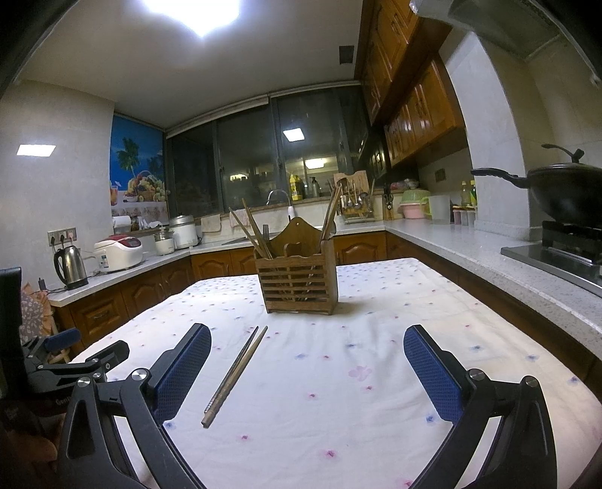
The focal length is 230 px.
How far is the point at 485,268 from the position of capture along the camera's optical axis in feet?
1.165

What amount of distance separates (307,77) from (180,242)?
6.378 feet

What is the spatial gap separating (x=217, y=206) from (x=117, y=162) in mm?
1169

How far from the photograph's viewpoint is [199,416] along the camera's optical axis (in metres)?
0.187

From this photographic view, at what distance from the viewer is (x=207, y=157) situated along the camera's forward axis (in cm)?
216.4

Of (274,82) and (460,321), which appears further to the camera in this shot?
(274,82)

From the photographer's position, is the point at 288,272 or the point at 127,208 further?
the point at 127,208

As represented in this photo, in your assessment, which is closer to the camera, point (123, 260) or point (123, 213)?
point (123, 260)

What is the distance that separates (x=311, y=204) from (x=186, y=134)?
1.725 meters

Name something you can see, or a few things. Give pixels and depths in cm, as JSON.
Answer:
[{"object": "flowered tablecloth", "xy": [376, 339], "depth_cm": 30.7}, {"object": "wooden utensil holder", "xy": [297, 280], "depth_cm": 42.6}]

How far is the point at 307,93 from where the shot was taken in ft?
6.264

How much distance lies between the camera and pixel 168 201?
2219 millimetres

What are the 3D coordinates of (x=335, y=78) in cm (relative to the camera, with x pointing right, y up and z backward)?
(29.0, 177.5, -177.0)

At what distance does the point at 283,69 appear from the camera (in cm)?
156.6

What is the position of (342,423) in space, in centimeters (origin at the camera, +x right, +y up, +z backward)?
(3.5, -15.3, -17.4)

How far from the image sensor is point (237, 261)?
1.556 m

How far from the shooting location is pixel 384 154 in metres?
1.940

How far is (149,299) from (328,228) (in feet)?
4.065
